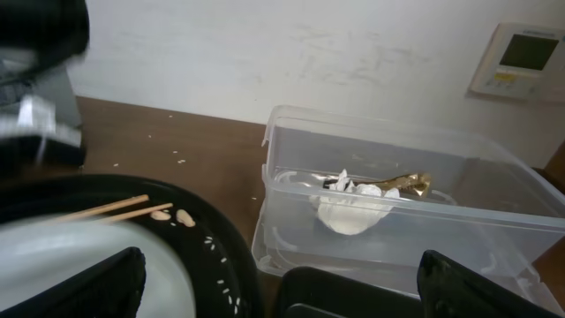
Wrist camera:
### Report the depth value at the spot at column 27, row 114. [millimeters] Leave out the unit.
218

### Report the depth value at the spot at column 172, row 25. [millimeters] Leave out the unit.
549

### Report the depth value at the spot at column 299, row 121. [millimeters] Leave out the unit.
413

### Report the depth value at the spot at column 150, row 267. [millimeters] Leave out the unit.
275

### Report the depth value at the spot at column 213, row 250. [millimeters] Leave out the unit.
296

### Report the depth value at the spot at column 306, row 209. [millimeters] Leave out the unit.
280

